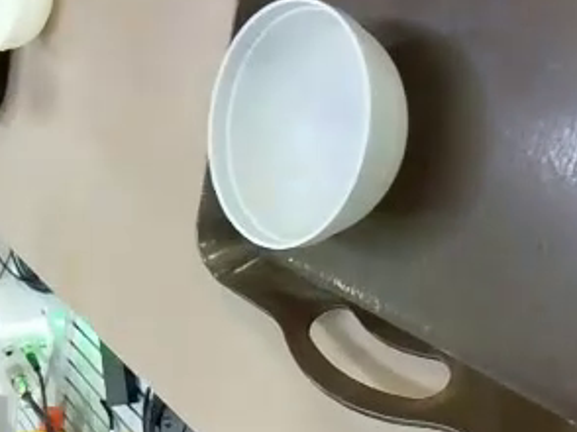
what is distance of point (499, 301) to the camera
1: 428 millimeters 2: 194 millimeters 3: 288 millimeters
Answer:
3
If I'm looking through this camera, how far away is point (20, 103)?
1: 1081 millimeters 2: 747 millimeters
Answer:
2
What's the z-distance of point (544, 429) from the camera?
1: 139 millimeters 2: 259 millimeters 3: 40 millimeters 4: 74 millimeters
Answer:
2
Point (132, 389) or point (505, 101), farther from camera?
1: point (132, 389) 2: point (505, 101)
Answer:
1
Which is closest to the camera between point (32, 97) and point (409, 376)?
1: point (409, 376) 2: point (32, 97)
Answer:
1
